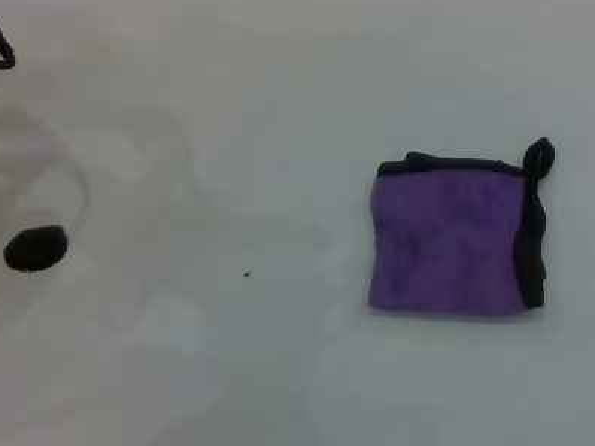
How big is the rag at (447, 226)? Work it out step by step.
True size ≈ 11.2 cm
Edge pixels: (373, 225), (544, 228)
Apparent size = √((544 - 373)² + (228 - 225)²) = 171 px
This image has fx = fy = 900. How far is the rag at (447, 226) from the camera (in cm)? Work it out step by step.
Depth = focal length × true size / apparent size = 900 × 11.2 / 171 = 58.9 cm
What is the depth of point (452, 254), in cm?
57.7
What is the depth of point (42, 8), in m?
0.757
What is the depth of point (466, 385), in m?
0.538
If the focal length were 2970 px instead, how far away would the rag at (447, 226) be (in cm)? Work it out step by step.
Depth = focal length × true size / apparent size = 2970 × 11.2 / 171 = 194.5 cm
